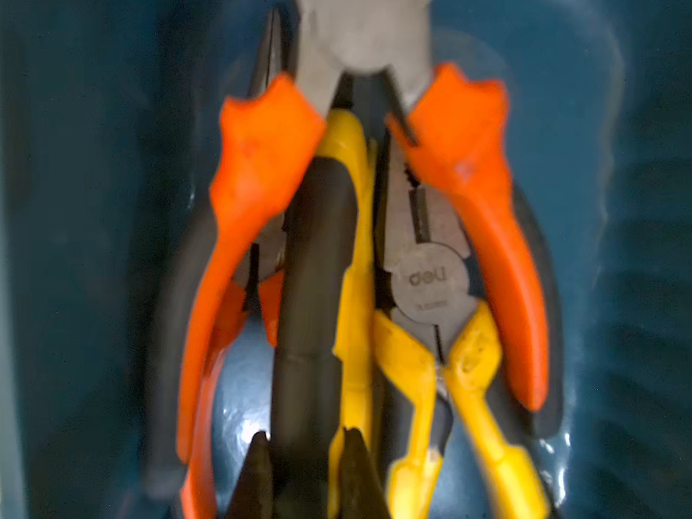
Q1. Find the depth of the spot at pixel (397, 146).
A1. Around 95 millimetres.

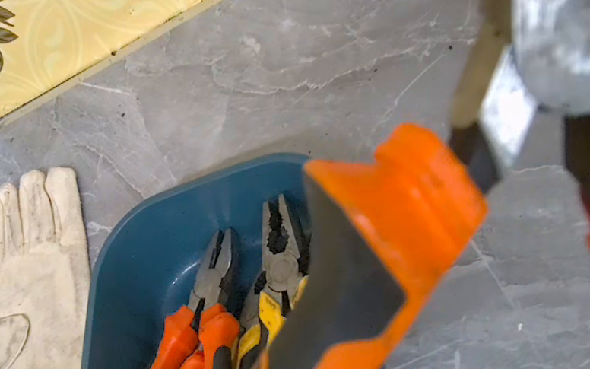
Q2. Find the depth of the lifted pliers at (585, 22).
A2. Around 66 millimetres.

